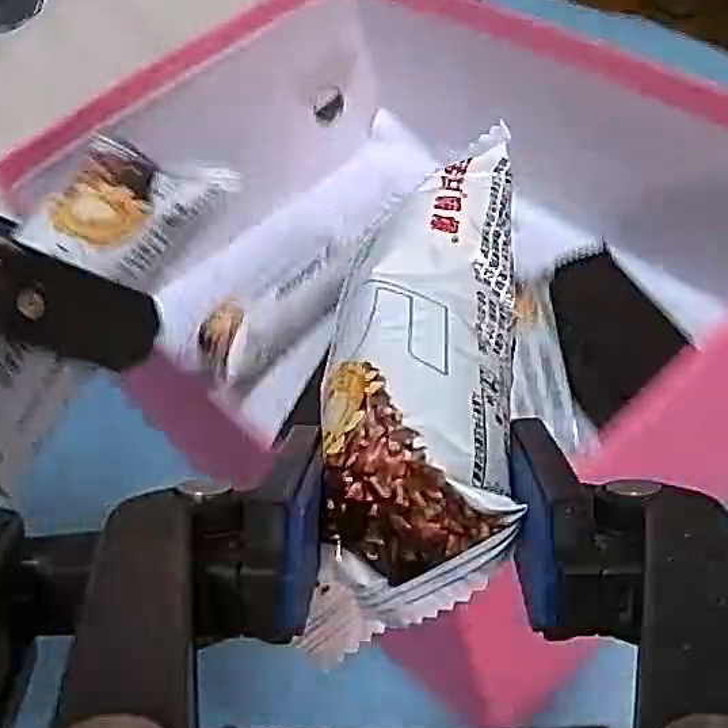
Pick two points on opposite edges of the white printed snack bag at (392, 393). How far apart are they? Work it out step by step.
Physical size ~ 2.6 cm
Edge pixels: (323, 388), (507, 402)
Size in the image = sqrt((507 - 323)**2 + (402 - 388)**2) = 185 px
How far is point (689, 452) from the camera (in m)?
0.289
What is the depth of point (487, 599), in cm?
23.8
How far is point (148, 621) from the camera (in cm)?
7.3
